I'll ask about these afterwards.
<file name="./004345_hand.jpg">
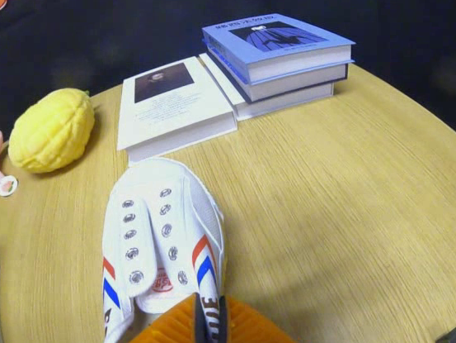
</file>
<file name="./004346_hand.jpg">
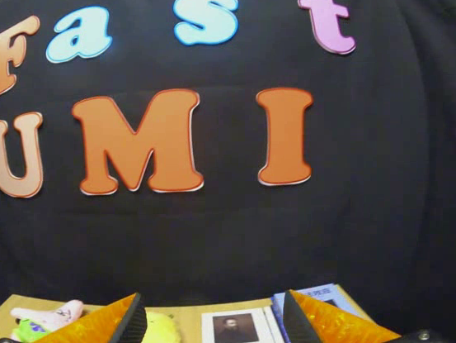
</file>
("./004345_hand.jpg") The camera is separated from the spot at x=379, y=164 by 27.8 centimeters.
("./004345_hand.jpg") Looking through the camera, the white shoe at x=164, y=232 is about 15.5 centimeters away.
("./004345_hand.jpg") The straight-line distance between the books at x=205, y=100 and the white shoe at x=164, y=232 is 27.4 centimeters.
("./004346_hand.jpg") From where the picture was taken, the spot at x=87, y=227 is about 73.2 centimeters away.
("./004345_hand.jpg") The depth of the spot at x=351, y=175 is 27.6 centimeters.
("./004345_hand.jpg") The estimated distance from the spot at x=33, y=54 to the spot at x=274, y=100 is 63.0 centimeters.
